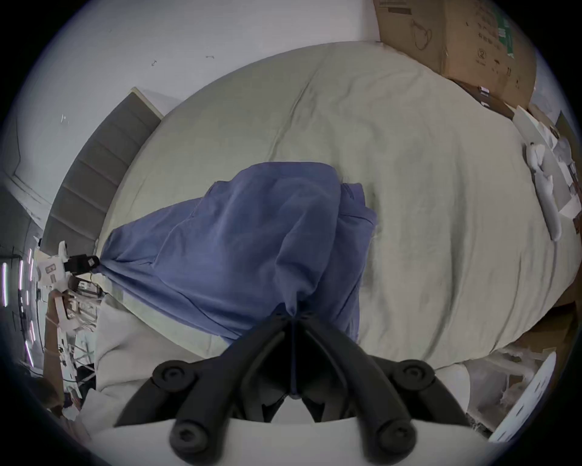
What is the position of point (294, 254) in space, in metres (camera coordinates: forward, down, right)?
(0.134, 0.016, 0.002)

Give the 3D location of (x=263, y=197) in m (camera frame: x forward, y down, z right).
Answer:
(0.170, -0.037, -0.028)

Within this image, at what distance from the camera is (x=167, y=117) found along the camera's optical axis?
746 millimetres

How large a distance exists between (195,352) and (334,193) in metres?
0.251

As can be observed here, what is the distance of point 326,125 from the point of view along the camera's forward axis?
0.221 m

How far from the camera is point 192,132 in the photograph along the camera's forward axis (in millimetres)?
382

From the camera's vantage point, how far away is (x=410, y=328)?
0.112m

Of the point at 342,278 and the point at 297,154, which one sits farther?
the point at 297,154

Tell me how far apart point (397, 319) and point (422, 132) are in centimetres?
24.4

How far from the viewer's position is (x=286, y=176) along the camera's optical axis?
6.89 inches

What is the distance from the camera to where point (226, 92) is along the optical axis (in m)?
0.449

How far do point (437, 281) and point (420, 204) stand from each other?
0.080m

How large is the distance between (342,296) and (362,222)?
2.72 inches

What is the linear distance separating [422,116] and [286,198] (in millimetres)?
267

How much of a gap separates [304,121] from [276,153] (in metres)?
0.078

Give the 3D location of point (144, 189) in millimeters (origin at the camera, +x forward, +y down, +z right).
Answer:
(375, -129, -433)

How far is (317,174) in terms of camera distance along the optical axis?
0.561 feet

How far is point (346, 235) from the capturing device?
0.144 m

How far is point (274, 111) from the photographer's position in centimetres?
27.7

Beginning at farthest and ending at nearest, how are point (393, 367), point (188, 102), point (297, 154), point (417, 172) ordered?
1. point (188, 102)
2. point (297, 154)
3. point (417, 172)
4. point (393, 367)

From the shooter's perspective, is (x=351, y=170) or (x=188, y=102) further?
(x=188, y=102)

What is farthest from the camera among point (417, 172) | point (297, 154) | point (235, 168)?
point (235, 168)

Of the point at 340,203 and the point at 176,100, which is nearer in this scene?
the point at 340,203
